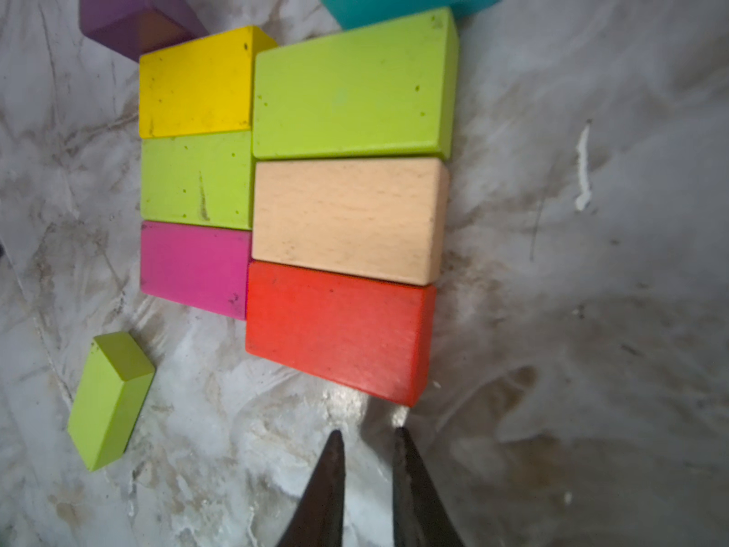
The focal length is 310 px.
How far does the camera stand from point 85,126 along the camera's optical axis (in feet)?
0.553

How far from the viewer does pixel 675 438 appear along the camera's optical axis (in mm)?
67

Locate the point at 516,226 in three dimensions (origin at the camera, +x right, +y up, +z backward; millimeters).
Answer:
(40, 11, -79)

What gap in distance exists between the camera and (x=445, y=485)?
91 millimetres

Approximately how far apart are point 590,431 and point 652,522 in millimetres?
21

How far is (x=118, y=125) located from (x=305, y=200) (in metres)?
0.133

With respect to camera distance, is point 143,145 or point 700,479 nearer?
point 700,479

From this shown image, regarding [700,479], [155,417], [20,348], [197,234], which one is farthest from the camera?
[20,348]

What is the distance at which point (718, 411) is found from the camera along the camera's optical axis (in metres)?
0.064

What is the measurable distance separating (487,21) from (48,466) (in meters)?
0.335

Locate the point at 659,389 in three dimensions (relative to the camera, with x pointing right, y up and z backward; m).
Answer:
(0.067, -0.024, -0.068)

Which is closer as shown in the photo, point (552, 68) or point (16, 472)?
point (552, 68)

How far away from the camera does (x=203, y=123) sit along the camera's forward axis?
4.19 inches

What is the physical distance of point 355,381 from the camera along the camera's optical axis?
3.35 inches

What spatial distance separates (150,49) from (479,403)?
163 mm

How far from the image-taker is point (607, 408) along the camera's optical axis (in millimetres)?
73

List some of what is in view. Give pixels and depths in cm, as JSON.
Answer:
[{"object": "red block", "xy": [341, 327], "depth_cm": 8.6}]

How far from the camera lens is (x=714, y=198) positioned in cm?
6.3
